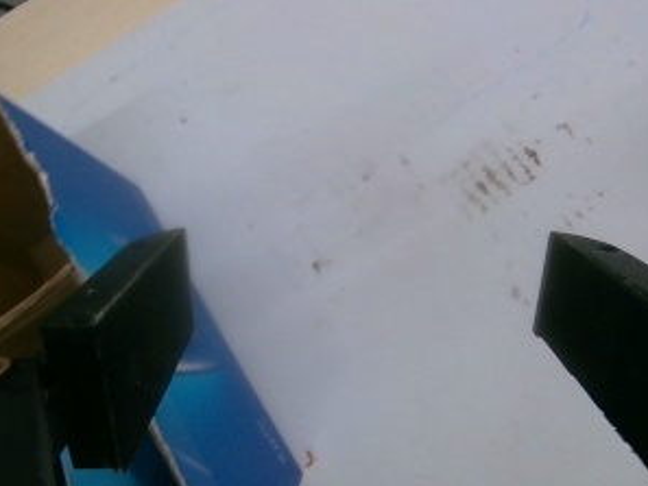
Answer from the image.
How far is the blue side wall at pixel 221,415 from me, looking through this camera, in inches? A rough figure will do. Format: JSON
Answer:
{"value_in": 10}
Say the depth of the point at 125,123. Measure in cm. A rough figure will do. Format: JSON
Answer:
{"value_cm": 37}
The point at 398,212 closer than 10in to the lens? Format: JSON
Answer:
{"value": false}
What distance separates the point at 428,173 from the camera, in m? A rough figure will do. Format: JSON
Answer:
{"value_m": 0.35}
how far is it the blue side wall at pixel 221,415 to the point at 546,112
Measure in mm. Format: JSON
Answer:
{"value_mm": 310}
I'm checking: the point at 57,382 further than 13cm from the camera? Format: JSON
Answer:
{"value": false}
